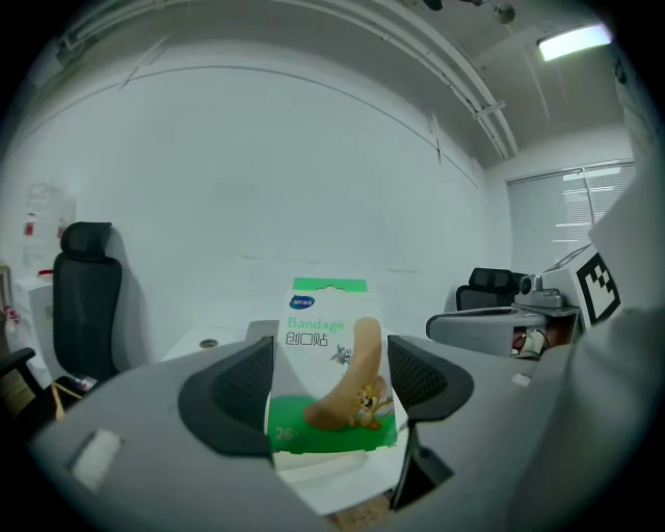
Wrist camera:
Prompt: depth from camera for the point at (320, 166)
Answer in a sentence.
Response: It's roughly 673 millimeters from the lens.

Prompt: How far is the point at (371, 227) from me, looking through this camera? Tell me briefly.
Response: Looks like 790 millimeters.

Prompt: Which of the point at (467, 275) and the point at (427, 224) is at the greater distance from the camera? Answer in a sentence.
Response: It's the point at (467, 275).

Prompt: what depth is the point at (304, 214) at
Answer in a sentence.
Response: Its depth is about 660 millimeters.

